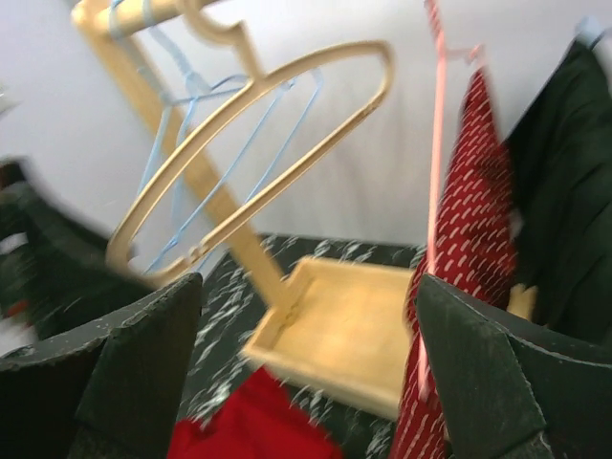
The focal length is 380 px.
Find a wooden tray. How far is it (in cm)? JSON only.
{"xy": [345, 344], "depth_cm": 65.4}
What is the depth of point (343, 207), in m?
0.798
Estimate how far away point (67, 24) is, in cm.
69.4
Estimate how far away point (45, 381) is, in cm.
6.3
